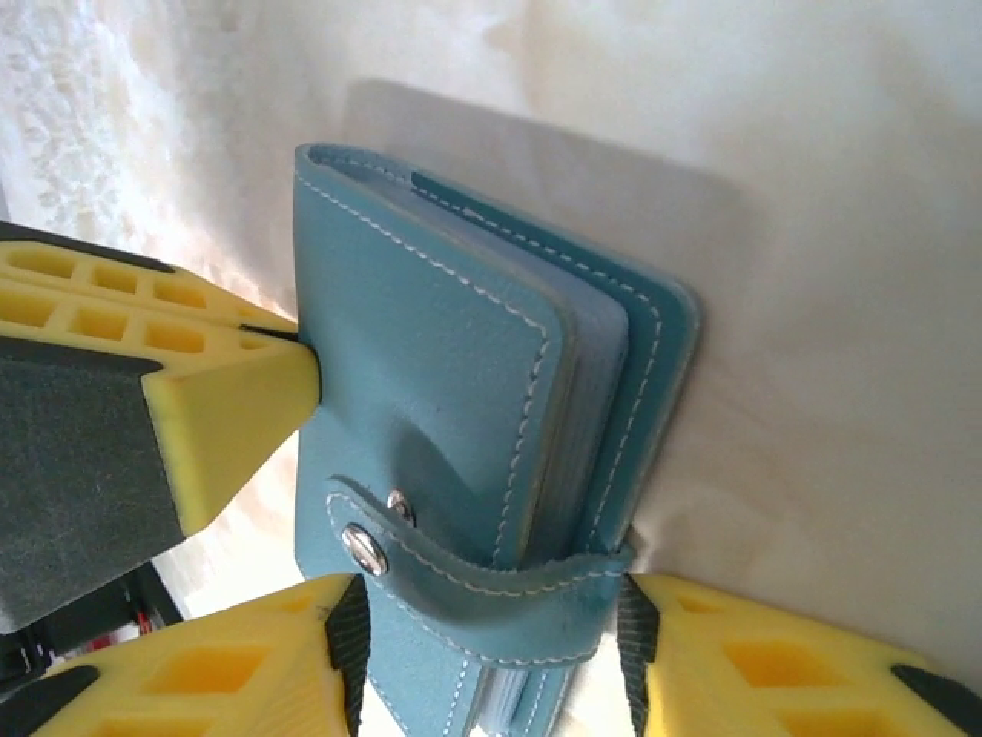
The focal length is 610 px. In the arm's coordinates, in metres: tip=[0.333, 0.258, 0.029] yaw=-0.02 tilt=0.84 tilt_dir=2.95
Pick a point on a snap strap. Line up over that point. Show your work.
Snap strap: pixel (533, 618)
Spot straight below the gripper: (495, 603)
Offset right in the image ≈ 0.007 m
Offset up in the image ≈ 0.002 m
Image right, in the arm's axes = (cos(yaw), sin(yaw)) = (cos(-0.02), sin(-0.02)) = (1.000, -0.020)
Image up, in the arm's axes = (-sin(yaw), cos(yaw)) = (0.020, 1.000)
Move = offset right × image right + offset up × image up = 0.007 × (1.000, -0.020) + 0.002 × (0.020, 1.000) = (0.007, 0.002) m
New position = tip + move = (0.333, 0.258) + (0.007, 0.002) = (0.340, 0.260) m
Length of the move = √(0.007² + 0.002²) = 0.007 m
Lined up before the move (within 0.02 m)? 0.007 < 0.02, so yes
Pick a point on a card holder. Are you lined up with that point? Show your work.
Card holder: pixel (502, 360)
Spot straight below the gripper: (495, 603)
Offset right in the image ≈ 0.002 m
Offset up in the image ≈ 0.040 m
Image right, in the arm's axes = (cos(yaw), sin(yaw)) = (cos(-0.02), sin(-0.02)) = (1.000, -0.020)
Image up, in the arm's axes = (-sin(yaw), cos(yaw)) = (0.020, 1.000)
Move = offset right × image right + offset up × image up = 0.002 × (1.000, -0.020) + 0.040 × (0.020, 1.000) = (0.003, 0.040) m
New position = tip + move = (0.333, 0.258) + (0.003, 0.040) = (0.336, 0.298) m
Length of the move = √(0.003² + 0.040²) = 0.040 m
Lined up (within 0.02 m)? 0.040 ≥ 0.02, so no
